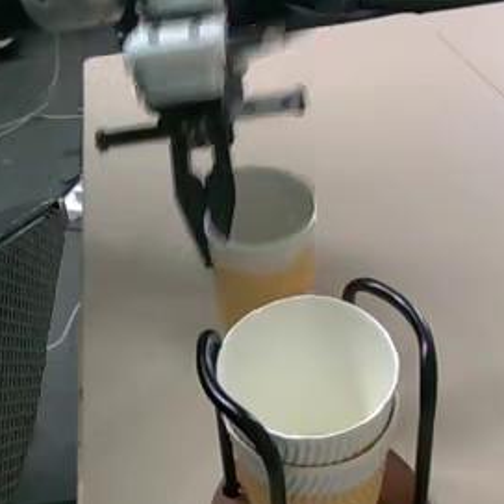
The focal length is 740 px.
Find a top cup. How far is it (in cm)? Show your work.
Position in the image: (312, 365)
Edges: (262, 308), (373, 442)
Size in the image = √((373 - 262)² + (442 - 308)²) = 174 px
Physical size ≈ 6.5 cm
Depth = focal length · physical size / size in the image = 740 · 6.5 / 174 = 27.6 cm
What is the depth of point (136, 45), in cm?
37.9
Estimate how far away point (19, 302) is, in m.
0.085
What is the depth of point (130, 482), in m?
0.363
